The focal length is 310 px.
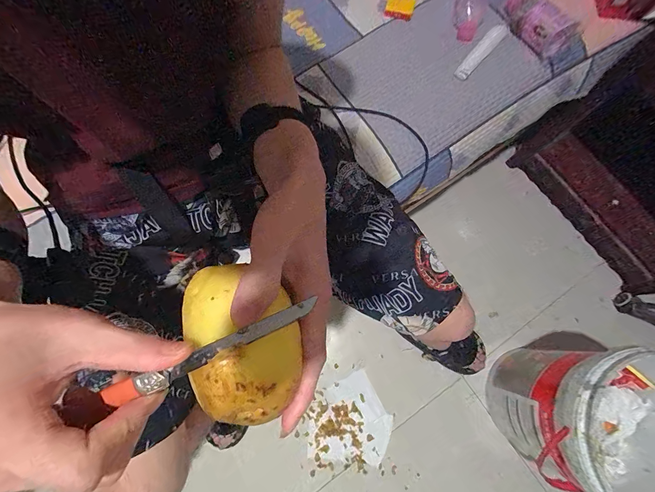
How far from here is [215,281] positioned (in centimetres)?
19.0

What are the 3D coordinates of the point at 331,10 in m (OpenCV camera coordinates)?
(0.010, -0.519, 0.679)

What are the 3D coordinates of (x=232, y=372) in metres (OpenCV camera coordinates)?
(-0.051, 0.068, 0.165)

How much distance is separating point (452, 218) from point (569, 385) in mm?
927

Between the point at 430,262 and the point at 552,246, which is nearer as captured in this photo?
the point at 430,262

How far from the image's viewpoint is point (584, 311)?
41.12 inches

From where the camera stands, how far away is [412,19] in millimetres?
662

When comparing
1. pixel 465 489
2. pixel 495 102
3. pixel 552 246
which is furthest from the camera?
pixel 552 246

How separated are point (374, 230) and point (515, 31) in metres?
0.613

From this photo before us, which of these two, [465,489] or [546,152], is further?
[546,152]

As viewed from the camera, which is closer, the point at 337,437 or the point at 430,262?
the point at 430,262

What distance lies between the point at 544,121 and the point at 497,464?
0.995 metres

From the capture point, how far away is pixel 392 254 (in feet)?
1.359

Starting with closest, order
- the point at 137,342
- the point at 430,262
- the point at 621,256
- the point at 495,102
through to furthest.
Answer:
the point at 137,342
the point at 430,262
the point at 495,102
the point at 621,256

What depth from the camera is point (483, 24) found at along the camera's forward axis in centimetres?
64.1

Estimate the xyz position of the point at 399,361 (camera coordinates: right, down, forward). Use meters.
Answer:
(0.209, 0.337, 0.895)

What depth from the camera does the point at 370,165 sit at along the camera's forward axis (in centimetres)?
58.9

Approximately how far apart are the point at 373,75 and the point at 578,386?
70.5cm

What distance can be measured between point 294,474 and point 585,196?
1.159m

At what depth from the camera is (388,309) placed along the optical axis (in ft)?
1.405

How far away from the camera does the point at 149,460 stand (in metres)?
0.363

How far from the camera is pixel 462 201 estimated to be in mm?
1359

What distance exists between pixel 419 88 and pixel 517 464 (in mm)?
978
